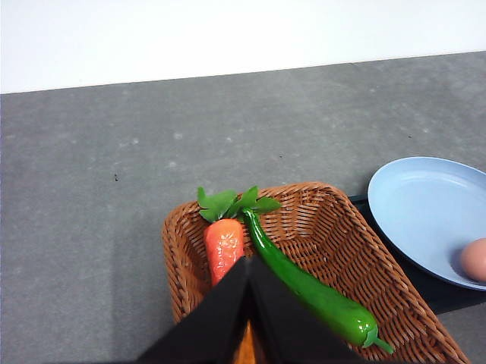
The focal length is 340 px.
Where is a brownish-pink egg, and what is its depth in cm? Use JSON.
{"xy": [473, 255], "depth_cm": 37.1}
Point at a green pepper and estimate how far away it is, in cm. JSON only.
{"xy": [346, 318], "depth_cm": 29.2}
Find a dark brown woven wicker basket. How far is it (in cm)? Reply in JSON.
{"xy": [317, 227], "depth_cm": 39.3}
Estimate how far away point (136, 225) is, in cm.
41.7
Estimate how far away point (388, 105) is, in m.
0.669
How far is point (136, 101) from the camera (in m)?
0.642
